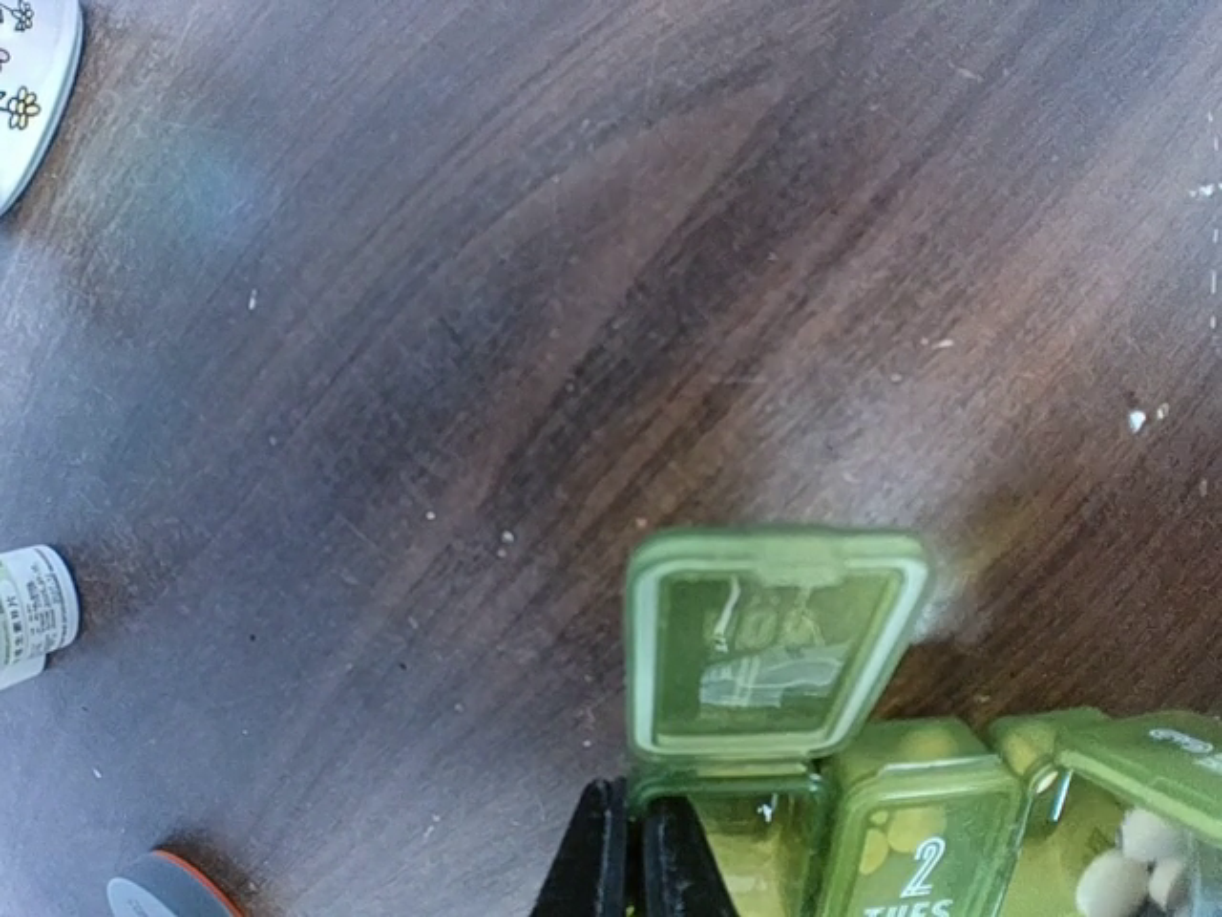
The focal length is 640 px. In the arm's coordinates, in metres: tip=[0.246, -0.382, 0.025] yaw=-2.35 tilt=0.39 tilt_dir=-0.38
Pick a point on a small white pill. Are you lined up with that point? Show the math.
Small white pill: at (1114, 883)
Where the gripper would land: (634, 810)
Error right in the image ≈ 0.076 m
Error up in the image ≈ -0.005 m
Image right, in the arm's axes = (cos(yaw), sin(yaw)) = (cos(-2.35), sin(-2.35)) = (-0.703, -0.711)
Image up, in the arm's axes = (-sin(yaw), cos(yaw)) = (0.711, -0.703)
Move = error right × image right + error up × image up = 0.076 × (-0.703, -0.711) + (-0.005) × (0.711, -0.703) = (-0.057, -0.051) m
New position = tip + move = (0.246, -0.382) + (-0.057, -0.051) = (0.189, -0.433) m
Distance to move = √((-0.057)² + (-0.051)²) = 0.076 m
Lined up (within 0.02 m)? 0.076 ≥ 0.02, so no
